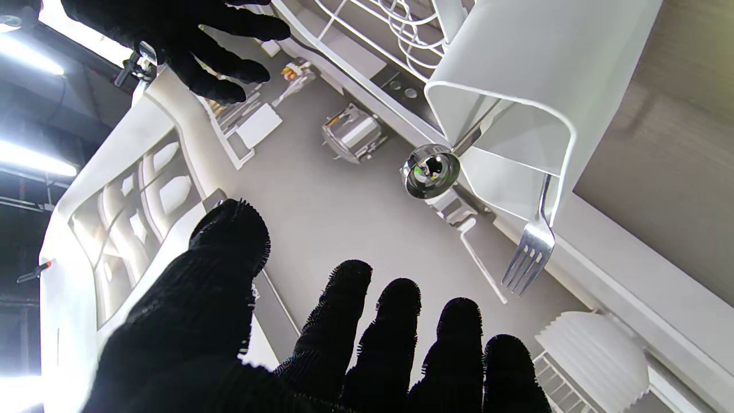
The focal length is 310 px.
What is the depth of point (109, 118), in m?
3.850
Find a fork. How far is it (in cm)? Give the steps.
Pixel: (536, 244)
Edge pixels: (523, 231), (554, 244)
Size in pixels = √((554 - 523)² + (244 - 231)²) = 34 px
Physical size ≈ 2.2 cm
Distance from the camera = focal length × physical size / size in pixels = 310 × 2.2 / 34 = 20.1 cm
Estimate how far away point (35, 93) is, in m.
3.313
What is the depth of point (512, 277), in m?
0.233
